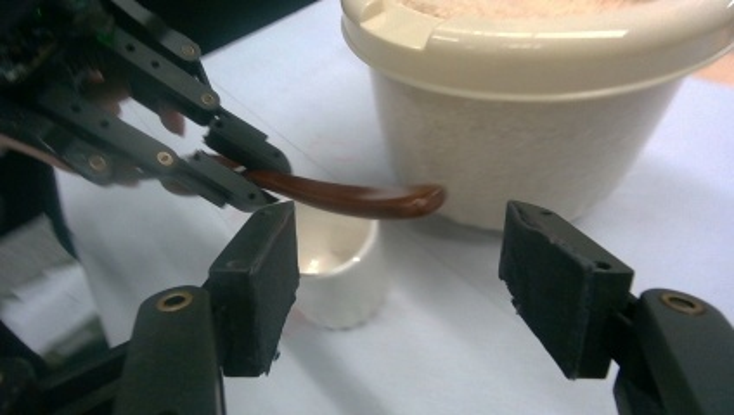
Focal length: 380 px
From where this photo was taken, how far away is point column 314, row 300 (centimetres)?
20 centimetres.
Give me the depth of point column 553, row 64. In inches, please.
6 inches.
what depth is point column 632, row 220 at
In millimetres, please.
252 millimetres.
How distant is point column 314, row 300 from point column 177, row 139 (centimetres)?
28 centimetres.
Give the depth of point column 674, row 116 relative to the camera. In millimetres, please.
309 millimetres.
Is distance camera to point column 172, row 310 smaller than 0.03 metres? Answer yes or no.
No.
